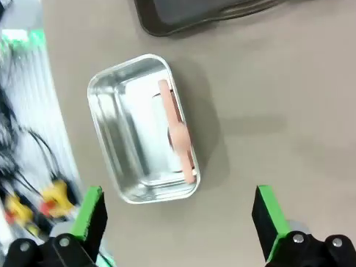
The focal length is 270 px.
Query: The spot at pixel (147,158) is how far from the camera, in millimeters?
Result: It's roughly 406mm from the lens.
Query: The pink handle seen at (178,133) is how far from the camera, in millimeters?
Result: It's roughly 316mm from the lens.
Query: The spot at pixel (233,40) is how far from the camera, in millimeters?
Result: It's roughly 331mm from the lens.
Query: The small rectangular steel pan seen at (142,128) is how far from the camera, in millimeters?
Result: It's roughly 401mm from the lens.
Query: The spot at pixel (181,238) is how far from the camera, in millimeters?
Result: It's roughly 411mm from the lens.
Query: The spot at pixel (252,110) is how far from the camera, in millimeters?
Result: It's roughly 340mm from the lens.
